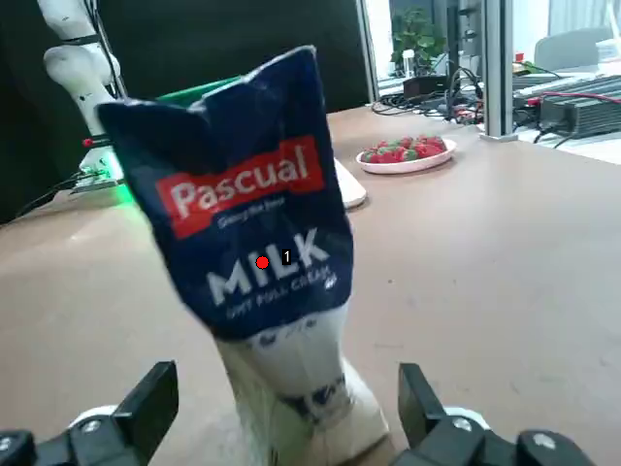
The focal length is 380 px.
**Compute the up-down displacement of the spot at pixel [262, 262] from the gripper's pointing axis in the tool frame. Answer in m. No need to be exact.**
0.05 up

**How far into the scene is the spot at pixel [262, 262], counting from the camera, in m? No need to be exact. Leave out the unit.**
0.13

